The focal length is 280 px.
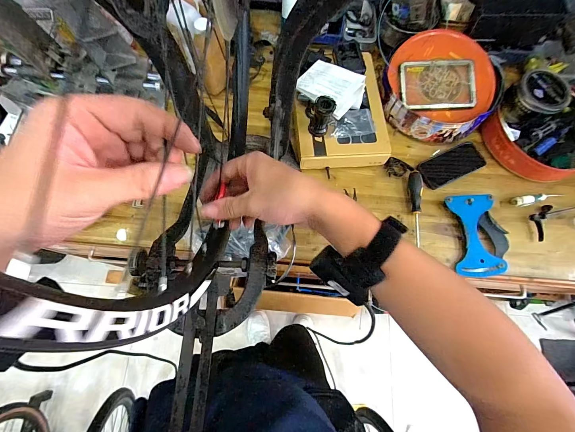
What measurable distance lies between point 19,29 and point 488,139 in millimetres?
1111

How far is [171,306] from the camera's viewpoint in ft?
0.535

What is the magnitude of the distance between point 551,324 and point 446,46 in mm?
1597

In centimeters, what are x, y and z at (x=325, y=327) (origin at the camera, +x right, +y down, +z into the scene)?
(17.2, 51.3, 127.7)

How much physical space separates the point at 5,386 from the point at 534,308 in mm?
2457

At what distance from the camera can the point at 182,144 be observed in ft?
0.620

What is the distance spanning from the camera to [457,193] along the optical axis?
712 millimetres

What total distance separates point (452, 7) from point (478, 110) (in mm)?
282

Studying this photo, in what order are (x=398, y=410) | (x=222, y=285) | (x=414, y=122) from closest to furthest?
(x=222, y=285) < (x=414, y=122) < (x=398, y=410)

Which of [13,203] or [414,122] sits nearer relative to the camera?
[13,203]

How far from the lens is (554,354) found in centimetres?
145.4

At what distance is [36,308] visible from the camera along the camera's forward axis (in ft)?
0.226

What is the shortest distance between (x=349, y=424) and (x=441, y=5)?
97.3 cm

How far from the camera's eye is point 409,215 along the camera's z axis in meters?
0.678

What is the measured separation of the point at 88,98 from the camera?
162 millimetres

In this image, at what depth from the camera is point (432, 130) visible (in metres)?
0.700

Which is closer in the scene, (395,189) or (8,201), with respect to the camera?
(8,201)

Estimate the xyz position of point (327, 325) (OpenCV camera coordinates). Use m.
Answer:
(0.185, 0.504, 1.275)

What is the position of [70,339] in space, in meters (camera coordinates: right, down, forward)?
(-0.062, 0.036, 0.080)

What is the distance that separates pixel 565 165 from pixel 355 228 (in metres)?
0.857

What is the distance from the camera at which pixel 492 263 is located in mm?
639

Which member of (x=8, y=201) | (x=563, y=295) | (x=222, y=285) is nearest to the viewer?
(x=8, y=201)

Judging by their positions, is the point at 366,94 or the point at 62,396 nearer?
the point at 366,94
